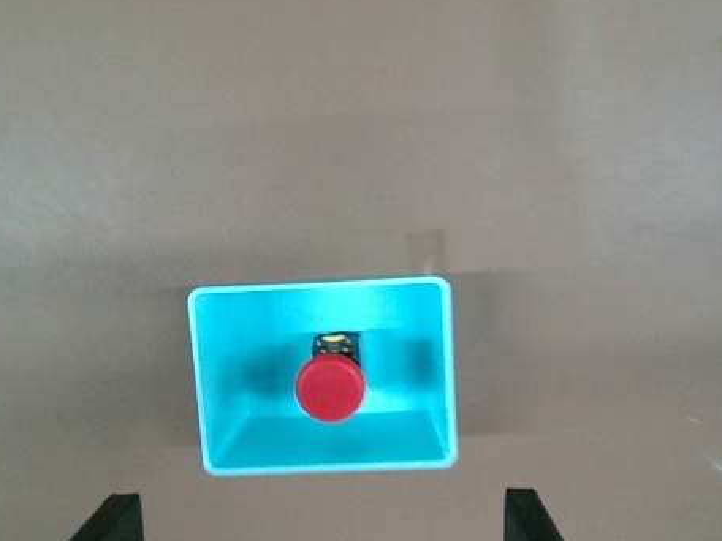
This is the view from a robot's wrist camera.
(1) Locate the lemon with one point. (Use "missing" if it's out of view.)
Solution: missing
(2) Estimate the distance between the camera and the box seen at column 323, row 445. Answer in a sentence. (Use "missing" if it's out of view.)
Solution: It's about 37.3 centimeters away.
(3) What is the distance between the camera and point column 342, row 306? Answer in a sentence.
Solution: Point column 342, row 306 sits about 40.6 centimeters away.
